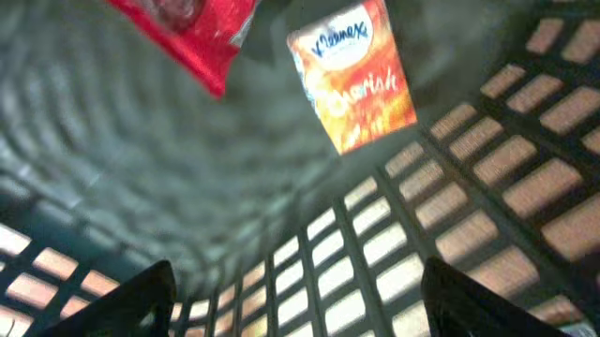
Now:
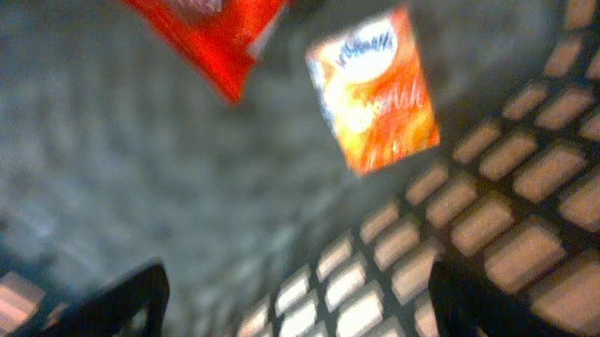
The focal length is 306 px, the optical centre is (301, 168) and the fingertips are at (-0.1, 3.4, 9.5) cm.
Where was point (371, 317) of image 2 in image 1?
[347, 275]
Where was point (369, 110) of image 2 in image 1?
[346, 95]
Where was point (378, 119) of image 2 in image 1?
[355, 103]
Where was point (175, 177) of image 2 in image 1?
[176, 157]
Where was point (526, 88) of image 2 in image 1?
[506, 66]
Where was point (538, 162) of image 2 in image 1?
[500, 146]
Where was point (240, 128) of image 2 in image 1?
[229, 112]
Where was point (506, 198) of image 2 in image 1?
[465, 179]
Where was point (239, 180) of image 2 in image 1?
[234, 158]
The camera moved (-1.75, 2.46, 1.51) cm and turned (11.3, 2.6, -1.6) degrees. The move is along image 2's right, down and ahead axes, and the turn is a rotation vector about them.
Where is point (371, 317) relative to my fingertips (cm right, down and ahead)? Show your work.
Match in image 1: (347, 275)
Lens distortion: small
With the camera's turn undone = (347, 275) rotated by (-11.3, -2.6, 1.6) degrees = (332, 349)
Disparity in x = 332 − 371 = -39 px
Pixels from centre = 332 − 301 = 31 px
Depth = (focal length × move right − pixels from centre × move ahead) ÷ disparity = (306 × (-1.75) − 31 × 1.51) ÷ (-39) = (-535.5 − 46.81) ÷ (-39) = -582.31 ÷ (-39) = 14.9 cm
Right of the camera = (x − centre x) × depth ÷ focal length = (371 − 301) × 14.9 ÷ 306 = 3.4 cm
Down from the camera = (y − centre y) × depth ÷ focal length = (317 − 168) × 14.9 ÷ 306 = 7.3 cm
From the fingertips = (right, down, depth) − fingertips = (3.4, 7.3, 14.9) − (-0.1, 3.4, 9.5) = (3.5, 3.9, 5.4) cm
If I closed now, would that point be between the fingertips? no
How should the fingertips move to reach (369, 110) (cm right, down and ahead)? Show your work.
Match in image 1: (346, 95)
Lens distortion: small
With the camera's turn undone = (346, 95) rotated by (-11.3, -2.6, 1.6) degrees = (332, 158)
Disparity in y = 158 − 110 = 48 px
Pixels from centre = 158 − 168 = -10 px
Depth = (focal length × move down − pixels from centre × move ahead) ÷ disparity = (306 × 2.46 − (-10) × 1.51) ÷ 48 = (752.76 − (-15.1)) ÷ 48 = 767.86 ÷ 48 = 16.0 cm
Right of the camera = (x − centre x) × depth ÷ focal length = (369 − 301) × 16.0 ÷ 306 = 3.6 cm
Down from the camera = (y − centre y) × depth ÷ focal length = (110 − 168) × 16.0 ÷ 306 = -3.0 cm
From the fingertips = (right, down, depth) − fingertips = (3.6, -3.0, 16.0) − (-0.1, 3.4, 9.5) = (3.7, -6.4, 6.5) cm
If I closed now, would that point be between the fingertips? no
